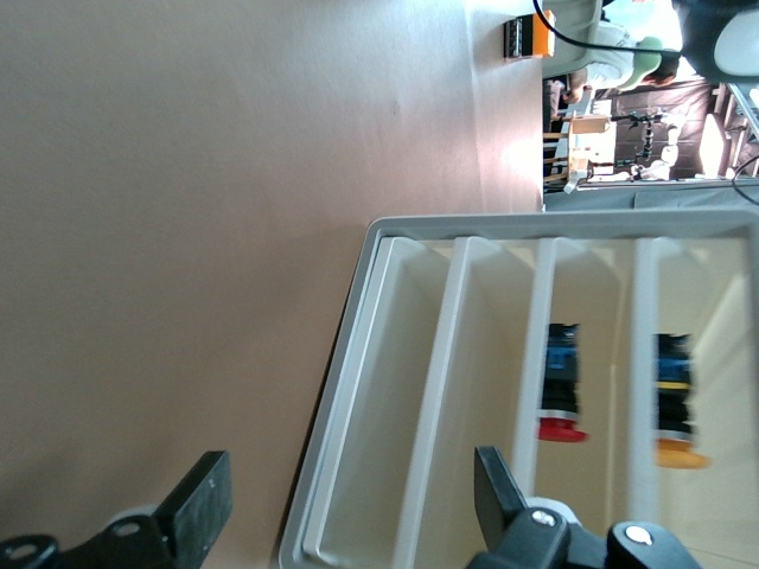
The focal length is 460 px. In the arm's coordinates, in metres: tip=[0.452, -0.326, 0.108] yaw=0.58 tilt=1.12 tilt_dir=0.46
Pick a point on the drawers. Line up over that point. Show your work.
Drawers: pixel (427, 391)
Going straight down, the gripper lands at: (142, 407)
Gap right in the image ≈ 0.160 m
Gap up in the image ≈ -0.044 m, ignoring height (the point only appears above the landing spot because of the viewpoint)
Image right, in the arm's axes = (cos(yaw), sin(yaw)) = (cos(0.58), sin(0.58)) = (0.836, 0.548)
Image up, in the arm's axes = (-sin(yaw), cos(yaw)) = (-0.548, 0.836)
Move = gap right × image right + gap up × image up = 0.160 × (0.836, 0.548) + (-0.044) × (-0.548, 0.836) = (0.158, 0.051) m
New position = tip + move = (0.452, -0.326) + (0.158, 0.051) = (0.610, -0.275) m
Length of the move = √(0.158² + 0.051²) = 0.166 m
Lined up to begin with (within 0.02 m)? 0.166 ≥ 0.02, so no
